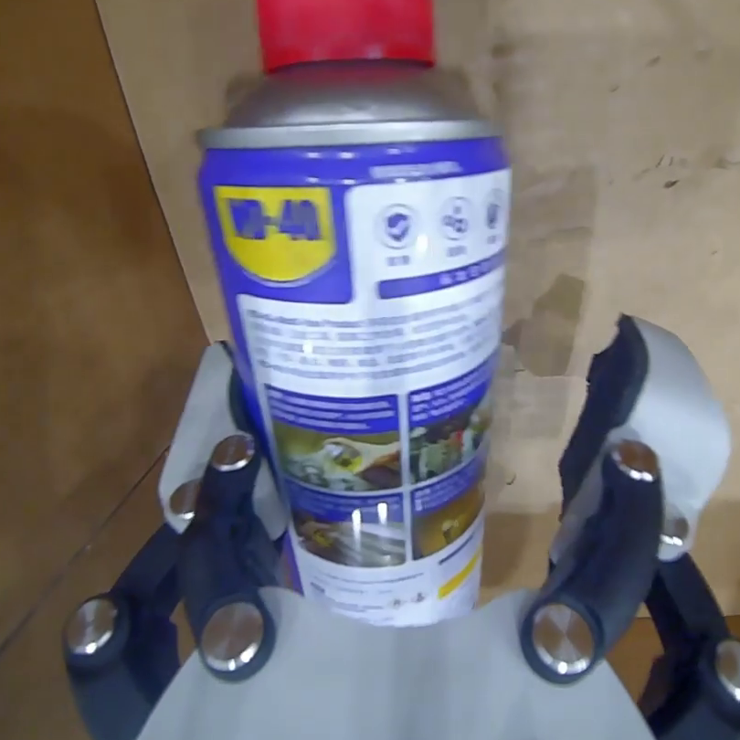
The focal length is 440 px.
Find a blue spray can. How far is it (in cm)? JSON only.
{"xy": [366, 312], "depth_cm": 7.0}
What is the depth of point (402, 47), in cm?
7.0
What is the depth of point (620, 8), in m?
0.100
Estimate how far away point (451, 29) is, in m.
0.106
